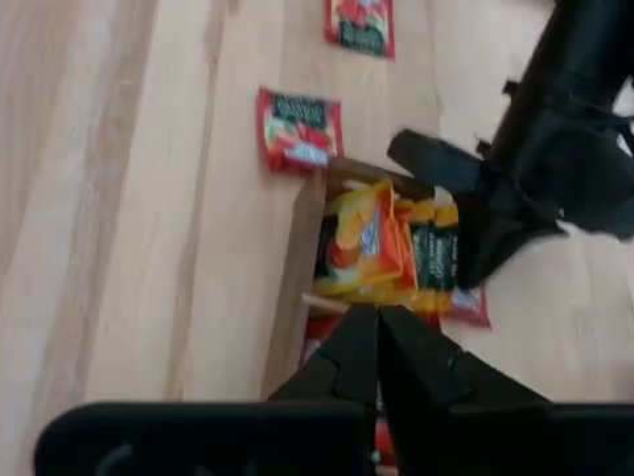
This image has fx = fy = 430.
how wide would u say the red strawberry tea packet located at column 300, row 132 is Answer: approximately 6.4 cm
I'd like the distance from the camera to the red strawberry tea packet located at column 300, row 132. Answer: approximately 31.0 cm
